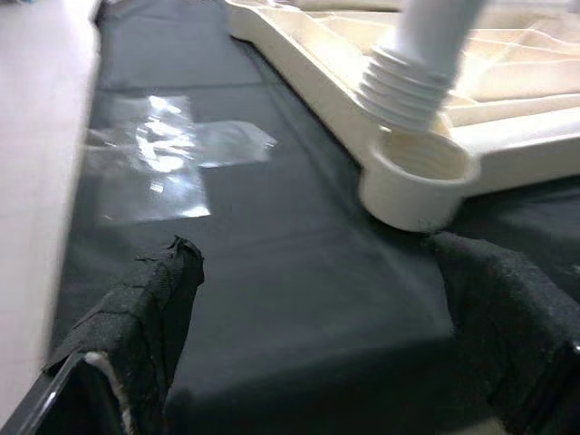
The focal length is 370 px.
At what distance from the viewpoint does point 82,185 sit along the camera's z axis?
0.208 m

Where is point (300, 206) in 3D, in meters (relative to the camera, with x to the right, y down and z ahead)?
(0.005, -0.006, 0.211)

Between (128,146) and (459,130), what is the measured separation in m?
0.209

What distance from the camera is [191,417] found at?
0.428ft

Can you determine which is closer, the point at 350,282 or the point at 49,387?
the point at 49,387

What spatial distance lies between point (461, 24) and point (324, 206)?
11.2 centimetres

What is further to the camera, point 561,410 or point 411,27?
point 411,27

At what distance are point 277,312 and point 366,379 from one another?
0.150ft

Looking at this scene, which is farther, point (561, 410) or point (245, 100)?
point (245, 100)

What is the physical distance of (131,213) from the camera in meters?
0.193

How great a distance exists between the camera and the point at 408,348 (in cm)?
15.5

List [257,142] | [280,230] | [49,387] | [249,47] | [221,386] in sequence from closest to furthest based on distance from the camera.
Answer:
[49,387] < [221,386] < [280,230] < [257,142] < [249,47]

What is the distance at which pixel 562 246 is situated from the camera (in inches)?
7.91

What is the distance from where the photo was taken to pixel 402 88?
7.10 inches

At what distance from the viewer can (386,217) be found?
0.666 ft

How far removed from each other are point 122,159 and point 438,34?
188 millimetres

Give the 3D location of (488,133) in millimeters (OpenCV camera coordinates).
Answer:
(117, -50, 218)

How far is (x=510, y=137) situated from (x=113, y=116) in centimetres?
26.4

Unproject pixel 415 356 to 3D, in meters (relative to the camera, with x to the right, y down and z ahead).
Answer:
(0.053, 0.060, 0.156)

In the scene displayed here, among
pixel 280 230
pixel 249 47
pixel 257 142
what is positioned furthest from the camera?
pixel 249 47

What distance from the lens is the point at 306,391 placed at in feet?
0.467

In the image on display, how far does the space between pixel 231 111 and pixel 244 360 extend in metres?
0.201

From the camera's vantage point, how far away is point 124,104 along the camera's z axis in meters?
0.277
